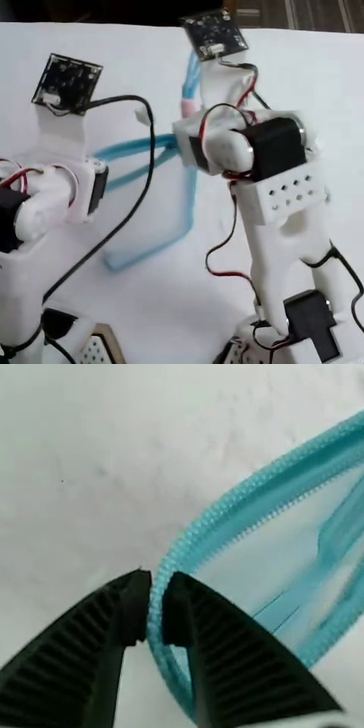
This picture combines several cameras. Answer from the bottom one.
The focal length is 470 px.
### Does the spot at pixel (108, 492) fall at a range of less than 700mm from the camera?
yes

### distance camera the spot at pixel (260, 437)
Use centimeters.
About 31.3cm from the camera.

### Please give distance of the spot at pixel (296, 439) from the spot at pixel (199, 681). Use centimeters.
Just about 24.8cm.

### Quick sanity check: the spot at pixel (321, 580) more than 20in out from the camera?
no

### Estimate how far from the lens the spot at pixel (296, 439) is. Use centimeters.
It's 31.2cm away.

